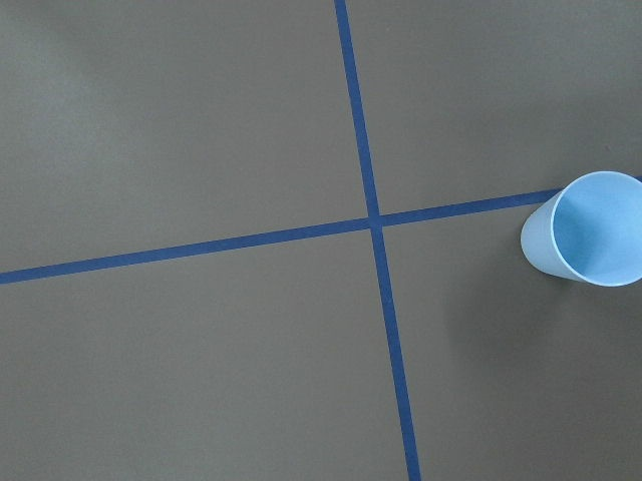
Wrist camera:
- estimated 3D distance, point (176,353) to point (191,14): 31 cm
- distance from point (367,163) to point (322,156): 4 cm
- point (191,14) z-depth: 43 cm
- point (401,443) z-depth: 39 cm
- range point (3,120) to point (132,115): 12 cm
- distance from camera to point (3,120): 43 cm
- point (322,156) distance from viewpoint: 41 cm
